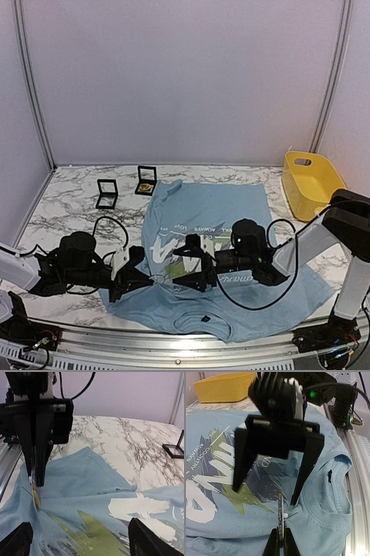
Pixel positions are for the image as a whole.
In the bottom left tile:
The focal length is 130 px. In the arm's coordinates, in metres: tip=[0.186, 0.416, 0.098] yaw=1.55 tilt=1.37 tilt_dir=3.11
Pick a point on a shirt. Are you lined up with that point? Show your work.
Shirt: at (79, 483)
Spot straight below the gripper: (75, 552)
Offset right in the image ≈ 0.008 m
Offset up in the image ≈ 0.130 m
Image right, in the arm's axes = (cos(yaw), sin(yaw)) = (cos(1.55), sin(1.55)) = (0.021, 1.000)
Image up, in the arm's axes = (-sin(yaw), cos(yaw)) = (-1.000, 0.021)
Move = offset right × image right + offset up × image up = 0.008 × (0.021, 1.000) + 0.130 × (-1.000, 0.021) = (-0.130, 0.011) m
New position = tip + move = (0.186, 0.416) + (-0.130, 0.011) = (0.056, 0.427) m
Length of the move = √((-0.130)² + 0.011²) = 0.130 m
Lined up (within 0.02 m)? 0.130 ≥ 0.02, so no
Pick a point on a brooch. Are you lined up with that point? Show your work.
Brooch: at (35, 495)
Spot straight below the gripper: (75, 552)
Offset right in the image ≈ -0.038 m
Offset up in the image ≈ 0.028 m
Image right, in the arm's axes = (cos(yaw), sin(yaw)) = (cos(1.55), sin(1.55)) = (0.021, 1.000)
Image up, in the arm's axes = (-sin(yaw), cos(yaw)) = (-1.000, 0.021)
Move = offset right × image right + offset up × image up = -0.038 × (0.021, 1.000) + 0.028 × (-1.000, 0.021) = (-0.029, -0.037) m
New position = tip + move = (0.186, 0.416) + (-0.029, -0.037) = (0.157, 0.379) m
Length of the move = √((-0.029)² + (-0.037)²) = 0.047 m
Lined up (within 0.02 m)? 0.047 ≥ 0.02, so no
